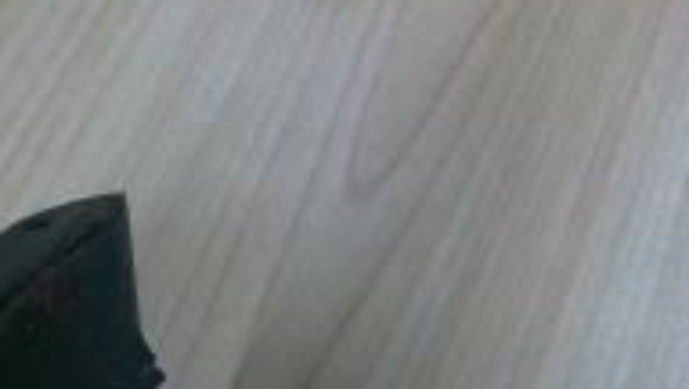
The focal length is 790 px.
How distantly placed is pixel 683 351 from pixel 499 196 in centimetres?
3.5

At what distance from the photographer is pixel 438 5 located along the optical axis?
0.446 ft

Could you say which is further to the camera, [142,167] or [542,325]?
[142,167]

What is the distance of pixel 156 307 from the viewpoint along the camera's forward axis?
0.12 meters

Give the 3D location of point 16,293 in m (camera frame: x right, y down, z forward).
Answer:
(-0.030, 0.009, 0.075)

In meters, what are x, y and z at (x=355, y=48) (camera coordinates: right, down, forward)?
(0.002, -0.025, 0.135)

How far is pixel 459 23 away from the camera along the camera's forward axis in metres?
0.13

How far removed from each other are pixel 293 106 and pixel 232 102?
0.035 feet

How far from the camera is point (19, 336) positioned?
0.07 m

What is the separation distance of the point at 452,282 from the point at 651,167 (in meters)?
0.04

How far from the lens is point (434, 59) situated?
0.13 m

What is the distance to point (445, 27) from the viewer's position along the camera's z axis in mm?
134

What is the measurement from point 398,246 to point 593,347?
0.105 ft

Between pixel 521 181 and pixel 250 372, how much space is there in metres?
0.05

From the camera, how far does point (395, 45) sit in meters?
0.13

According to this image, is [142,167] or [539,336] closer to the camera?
[539,336]

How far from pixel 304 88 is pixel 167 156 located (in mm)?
25

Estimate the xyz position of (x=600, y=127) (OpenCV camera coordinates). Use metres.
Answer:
(0.041, -0.011, 0.121)

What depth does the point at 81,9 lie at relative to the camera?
148 mm

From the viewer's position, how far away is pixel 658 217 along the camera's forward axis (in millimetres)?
114

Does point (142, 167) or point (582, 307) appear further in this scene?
point (142, 167)
